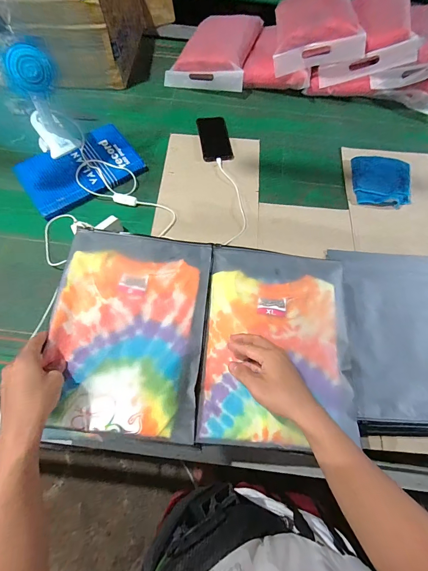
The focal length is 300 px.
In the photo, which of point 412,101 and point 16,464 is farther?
point 412,101

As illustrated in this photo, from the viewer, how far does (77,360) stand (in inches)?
18.61

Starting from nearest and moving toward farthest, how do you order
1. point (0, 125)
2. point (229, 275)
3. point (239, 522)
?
1. point (239, 522)
2. point (229, 275)
3. point (0, 125)

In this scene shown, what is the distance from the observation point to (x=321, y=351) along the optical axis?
0.505m

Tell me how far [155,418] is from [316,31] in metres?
0.994

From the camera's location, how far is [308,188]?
2.637ft

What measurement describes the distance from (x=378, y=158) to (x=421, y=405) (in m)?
0.602

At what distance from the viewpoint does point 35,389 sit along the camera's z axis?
1.240 feet

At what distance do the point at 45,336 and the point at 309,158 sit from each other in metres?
0.785

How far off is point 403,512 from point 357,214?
2.045 feet

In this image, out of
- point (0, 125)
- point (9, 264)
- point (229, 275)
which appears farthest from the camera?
point (0, 125)

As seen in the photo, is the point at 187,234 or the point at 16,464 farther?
the point at 187,234

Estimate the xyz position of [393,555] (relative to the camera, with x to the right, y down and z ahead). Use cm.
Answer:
(19.7, 29.6, 33.0)

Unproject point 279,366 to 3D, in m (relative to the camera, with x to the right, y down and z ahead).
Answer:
(0.085, 0.105, 0.389)

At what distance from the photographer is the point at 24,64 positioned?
0.561m

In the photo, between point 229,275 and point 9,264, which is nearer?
point 229,275

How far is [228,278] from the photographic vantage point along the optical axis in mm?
561

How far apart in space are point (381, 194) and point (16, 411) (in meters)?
0.866

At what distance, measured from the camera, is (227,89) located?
893mm

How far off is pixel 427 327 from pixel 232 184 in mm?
553

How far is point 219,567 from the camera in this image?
1.106 feet

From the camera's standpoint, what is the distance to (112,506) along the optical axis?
47.07 inches

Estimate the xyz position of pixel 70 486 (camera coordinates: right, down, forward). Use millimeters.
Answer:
(-596, 832, 1246)
